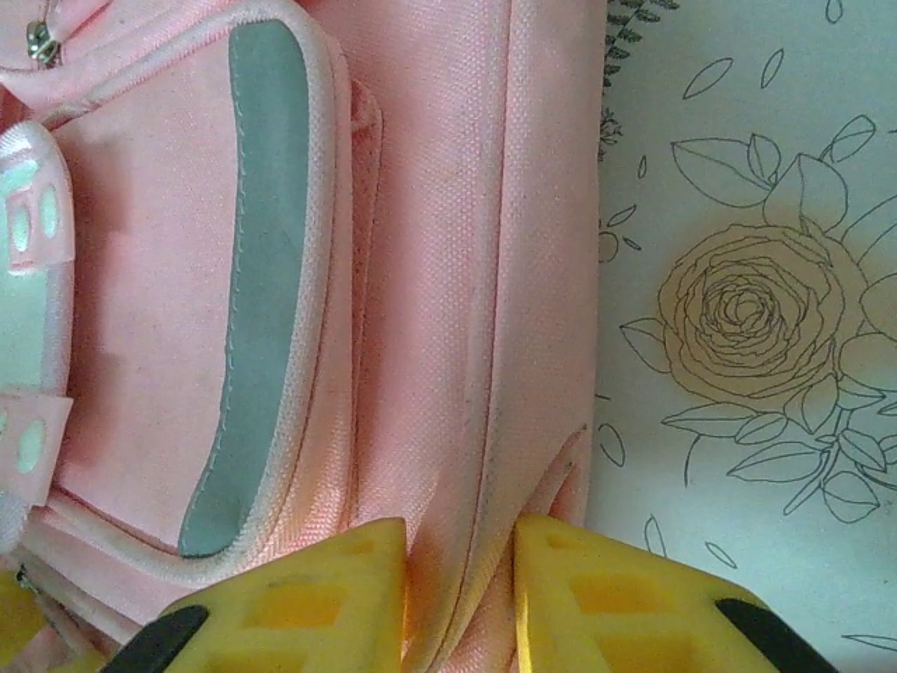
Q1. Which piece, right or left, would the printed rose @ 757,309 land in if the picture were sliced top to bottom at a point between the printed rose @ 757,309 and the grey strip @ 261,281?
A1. Right

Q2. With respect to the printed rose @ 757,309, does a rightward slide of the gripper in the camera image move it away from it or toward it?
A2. Toward it

